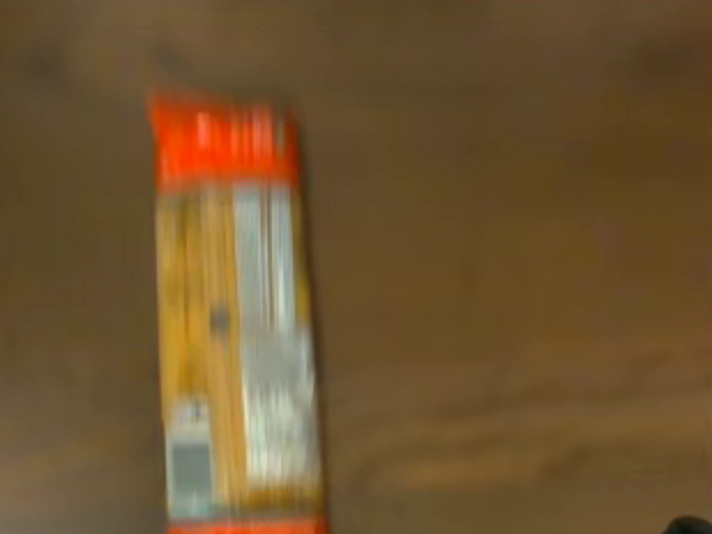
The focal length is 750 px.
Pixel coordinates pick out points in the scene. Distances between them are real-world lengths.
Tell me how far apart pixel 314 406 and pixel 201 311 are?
81 mm

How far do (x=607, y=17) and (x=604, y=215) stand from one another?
13.7 cm

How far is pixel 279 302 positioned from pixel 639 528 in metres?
0.244

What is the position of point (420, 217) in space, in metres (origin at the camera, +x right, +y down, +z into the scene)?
(0.038, -0.030, 0.470)

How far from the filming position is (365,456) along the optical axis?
0.427 metres

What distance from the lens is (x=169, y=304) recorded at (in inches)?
15.99

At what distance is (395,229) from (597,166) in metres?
0.137

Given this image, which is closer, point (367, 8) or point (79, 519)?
point (79, 519)

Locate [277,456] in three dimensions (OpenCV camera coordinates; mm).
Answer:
(-41, 99, 384)

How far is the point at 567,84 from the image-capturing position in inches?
20.03

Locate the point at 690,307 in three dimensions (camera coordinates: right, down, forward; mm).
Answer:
(201, 25, 483)

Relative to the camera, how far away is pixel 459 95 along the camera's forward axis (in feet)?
1.623

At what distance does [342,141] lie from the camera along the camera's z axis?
0.474 m

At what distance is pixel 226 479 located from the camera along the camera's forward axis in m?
0.379

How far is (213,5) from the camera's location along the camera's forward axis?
0.483 m

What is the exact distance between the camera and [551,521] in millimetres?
436

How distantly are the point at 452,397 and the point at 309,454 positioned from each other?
97 mm

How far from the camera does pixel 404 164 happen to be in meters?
0.477

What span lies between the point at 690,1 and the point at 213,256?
0.368 meters

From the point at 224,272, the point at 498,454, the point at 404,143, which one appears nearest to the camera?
the point at 224,272

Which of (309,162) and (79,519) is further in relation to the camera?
(309,162)

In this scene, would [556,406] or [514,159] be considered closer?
[556,406]

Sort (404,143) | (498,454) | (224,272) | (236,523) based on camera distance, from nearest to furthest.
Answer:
(236,523)
(224,272)
(498,454)
(404,143)
